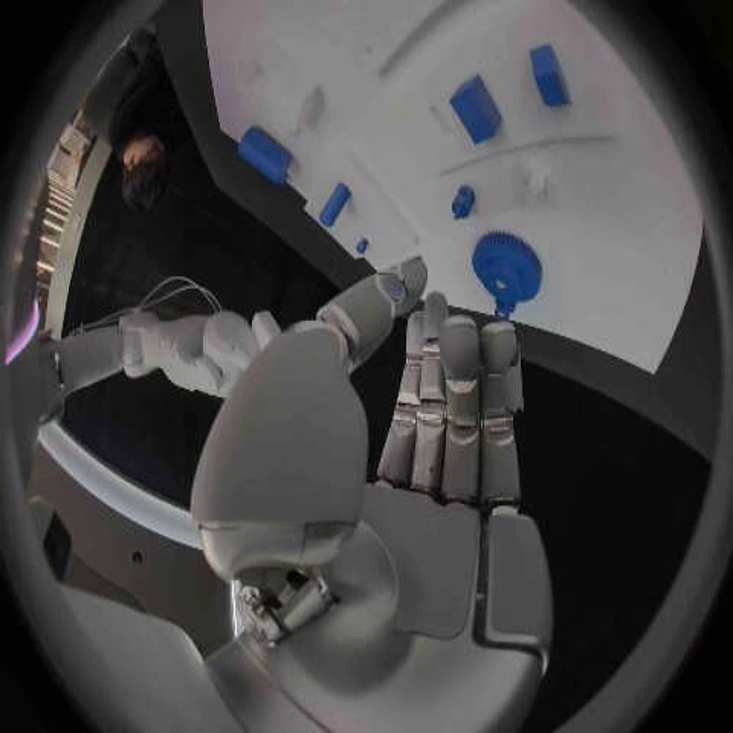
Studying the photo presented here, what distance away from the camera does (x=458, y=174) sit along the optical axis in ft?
0.352

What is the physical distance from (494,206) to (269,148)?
8.93 inches

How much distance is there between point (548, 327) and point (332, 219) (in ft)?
0.766

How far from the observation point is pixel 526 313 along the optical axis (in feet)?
0.591

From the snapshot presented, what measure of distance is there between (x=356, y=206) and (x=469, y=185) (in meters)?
0.125

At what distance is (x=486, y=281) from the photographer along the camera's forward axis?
0.156 meters

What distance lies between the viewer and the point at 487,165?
0.089 metres

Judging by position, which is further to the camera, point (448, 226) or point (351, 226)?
point (351, 226)

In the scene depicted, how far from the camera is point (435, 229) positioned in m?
0.170

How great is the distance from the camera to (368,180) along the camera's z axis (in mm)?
159

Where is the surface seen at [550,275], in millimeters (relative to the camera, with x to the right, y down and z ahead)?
(139, -56, 118)

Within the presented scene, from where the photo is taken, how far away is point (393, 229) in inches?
8.03

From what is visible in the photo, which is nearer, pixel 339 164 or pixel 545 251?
pixel 545 251

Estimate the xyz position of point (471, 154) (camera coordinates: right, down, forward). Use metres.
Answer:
(0.059, -0.098, 0.088)

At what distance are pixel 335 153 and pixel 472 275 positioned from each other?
16.4cm

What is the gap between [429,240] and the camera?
0.623ft

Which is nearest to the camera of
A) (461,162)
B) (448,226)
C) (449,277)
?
(461,162)

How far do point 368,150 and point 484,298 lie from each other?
171mm

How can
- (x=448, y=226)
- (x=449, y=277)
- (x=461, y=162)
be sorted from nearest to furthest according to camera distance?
(x=461, y=162) < (x=448, y=226) < (x=449, y=277)

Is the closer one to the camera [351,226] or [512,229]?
[512,229]

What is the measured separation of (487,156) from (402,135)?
5.6 centimetres

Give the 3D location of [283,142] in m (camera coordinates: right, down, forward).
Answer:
(-0.094, -0.197, 0.166)

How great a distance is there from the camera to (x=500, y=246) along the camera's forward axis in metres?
0.123
